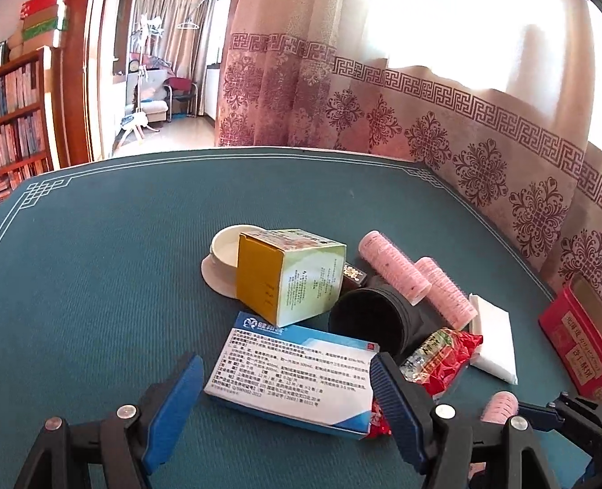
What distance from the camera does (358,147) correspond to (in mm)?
713

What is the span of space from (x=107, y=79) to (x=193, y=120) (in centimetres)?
182.2

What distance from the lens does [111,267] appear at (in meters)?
0.18

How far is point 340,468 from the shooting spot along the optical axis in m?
0.11

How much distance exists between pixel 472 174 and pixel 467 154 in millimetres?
41

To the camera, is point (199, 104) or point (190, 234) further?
point (199, 104)

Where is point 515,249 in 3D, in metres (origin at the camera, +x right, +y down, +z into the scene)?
(0.376, -0.007, 0.377)

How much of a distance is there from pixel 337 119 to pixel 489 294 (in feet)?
1.89

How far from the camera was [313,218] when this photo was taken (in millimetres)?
289

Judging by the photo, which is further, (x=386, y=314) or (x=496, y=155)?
(x=496, y=155)

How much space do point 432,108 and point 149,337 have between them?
2.062ft

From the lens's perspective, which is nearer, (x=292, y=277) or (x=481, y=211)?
(x=292, y=277)

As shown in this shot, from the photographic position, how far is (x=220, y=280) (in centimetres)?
19.3

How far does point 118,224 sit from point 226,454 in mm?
223

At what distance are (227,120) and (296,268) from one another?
0.66 m

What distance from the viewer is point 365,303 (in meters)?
0.15

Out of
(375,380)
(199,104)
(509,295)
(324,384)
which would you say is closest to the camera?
(375,380)

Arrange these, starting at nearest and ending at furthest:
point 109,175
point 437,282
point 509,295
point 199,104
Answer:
point 437,282 → point 509,295 → point 109,175 → point 199,104

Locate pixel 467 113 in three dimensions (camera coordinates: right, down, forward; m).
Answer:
(0.322, -0.266, 0.423)

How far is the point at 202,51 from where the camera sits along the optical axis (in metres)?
3.48

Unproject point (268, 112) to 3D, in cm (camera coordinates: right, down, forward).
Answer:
(-7.3, -32.2, 61.3)

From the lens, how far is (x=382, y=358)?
101 millimetres

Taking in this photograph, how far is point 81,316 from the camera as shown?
14.3 centimetres
